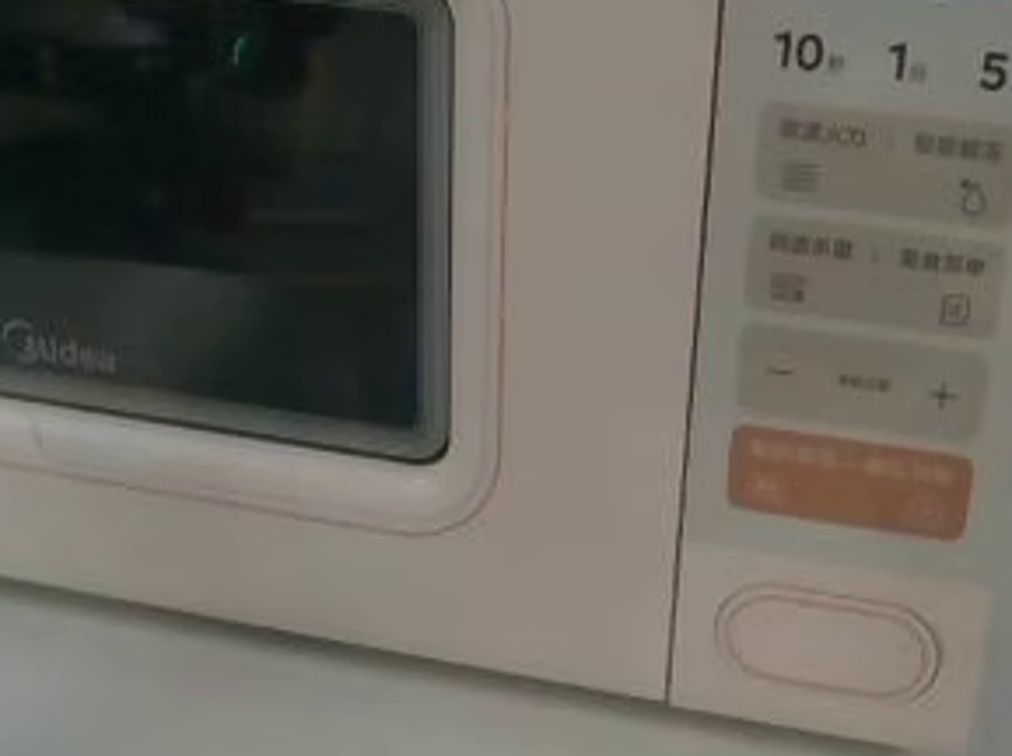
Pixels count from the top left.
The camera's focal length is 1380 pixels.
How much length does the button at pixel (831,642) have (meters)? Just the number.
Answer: 0.056
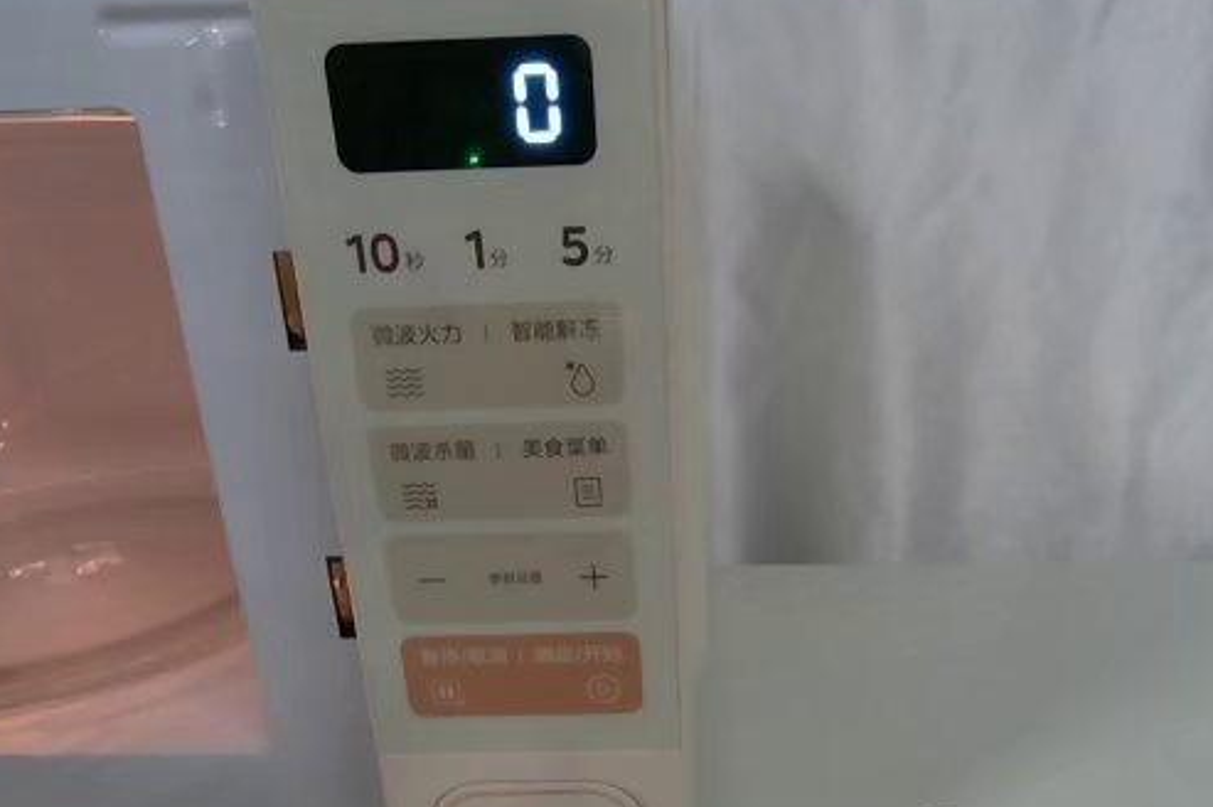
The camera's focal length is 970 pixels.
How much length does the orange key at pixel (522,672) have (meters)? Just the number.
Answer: 0.058
